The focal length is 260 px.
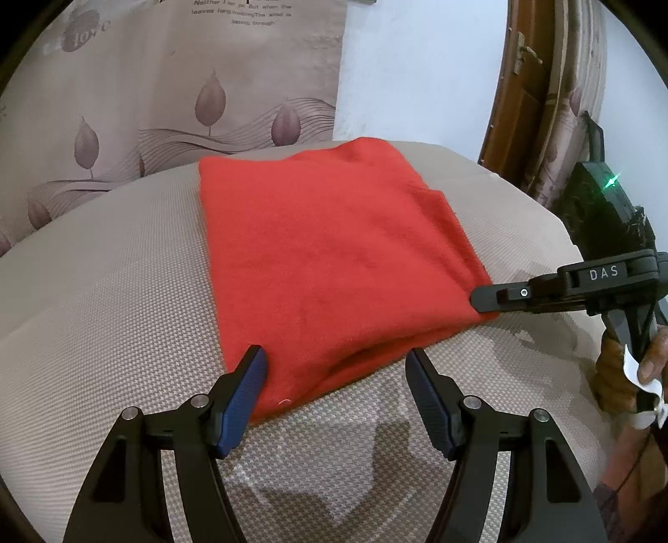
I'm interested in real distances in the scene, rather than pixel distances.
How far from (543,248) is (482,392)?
0.270m

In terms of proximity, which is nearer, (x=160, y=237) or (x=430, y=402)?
(x=430, y=402)

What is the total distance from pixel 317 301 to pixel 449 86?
681mm

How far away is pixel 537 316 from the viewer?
179 mm

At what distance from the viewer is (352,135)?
0.474 meters

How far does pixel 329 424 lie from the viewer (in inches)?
4.51

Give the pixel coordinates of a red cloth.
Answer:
[334,242]

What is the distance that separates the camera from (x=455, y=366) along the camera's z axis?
0.143m

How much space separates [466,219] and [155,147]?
47.1 centimetres

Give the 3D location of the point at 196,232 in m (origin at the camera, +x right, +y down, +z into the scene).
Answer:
(-0.130, -0.047, 0.212)

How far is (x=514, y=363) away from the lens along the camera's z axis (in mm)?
145

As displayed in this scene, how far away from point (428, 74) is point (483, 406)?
65.5cm

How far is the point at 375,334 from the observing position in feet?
0.421

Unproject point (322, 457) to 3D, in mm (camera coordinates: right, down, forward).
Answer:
(-6, 83, 102)

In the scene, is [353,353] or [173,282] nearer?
[353,353]

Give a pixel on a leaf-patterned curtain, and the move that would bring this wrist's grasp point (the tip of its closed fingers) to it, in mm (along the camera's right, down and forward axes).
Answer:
(166,104), offset (-251, -301, 120)

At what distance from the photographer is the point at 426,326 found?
0.143 metres

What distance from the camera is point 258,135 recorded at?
0.388 m
